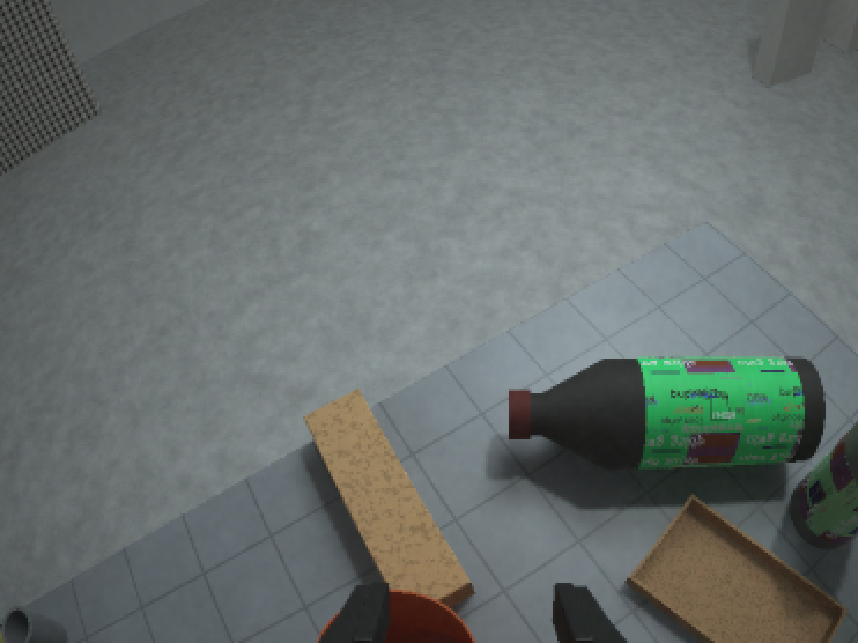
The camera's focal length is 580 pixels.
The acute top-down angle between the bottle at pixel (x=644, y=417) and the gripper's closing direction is 2°.
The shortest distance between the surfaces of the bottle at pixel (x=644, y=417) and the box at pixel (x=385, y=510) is 6 cm.
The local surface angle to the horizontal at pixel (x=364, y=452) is 0°.
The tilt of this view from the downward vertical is 39°.
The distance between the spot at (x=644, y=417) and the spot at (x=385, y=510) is 15 cm.
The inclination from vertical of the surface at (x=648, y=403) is 70°.
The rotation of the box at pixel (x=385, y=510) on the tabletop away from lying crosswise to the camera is 62°.
